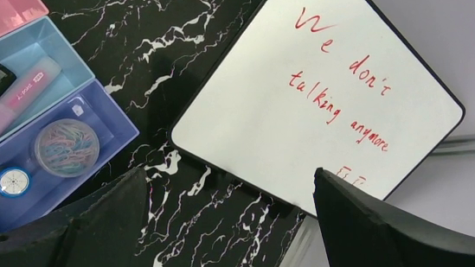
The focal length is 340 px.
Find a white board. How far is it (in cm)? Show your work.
Position in the image: (319, 85)
Endpoints: (267, 192), (388, 23)
Span in pixels = sqrt((388 - 267)^2 + (192 - 23)^2) = 208 px
True span: about 29.4 cm
Depth = focal length * true span / span in pixels = 340 * 29.4 / 208 = 48.1 cm
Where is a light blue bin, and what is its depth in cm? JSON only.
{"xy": [17, 50], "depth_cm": 36.2}
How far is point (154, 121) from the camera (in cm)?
45.9
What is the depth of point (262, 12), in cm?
39.3
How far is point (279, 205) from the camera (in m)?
0.574
